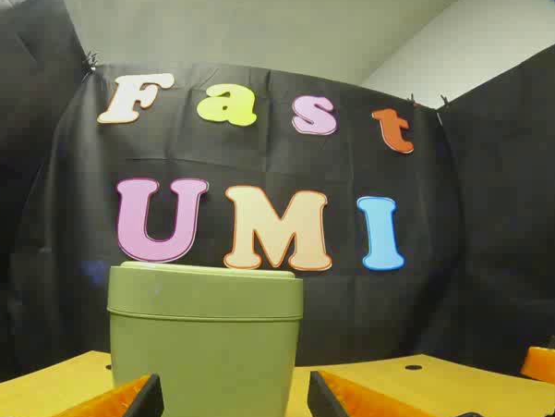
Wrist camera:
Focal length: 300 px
Prompt: what depth is pixel (407, 77) at
Response: 166.6 cm.

Prompt: Give a pixel on the green bin, and its distance along the optical axis in centimetres.
Response: (204, 368), 20.2 cm

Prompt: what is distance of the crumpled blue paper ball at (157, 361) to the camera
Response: Not visible.

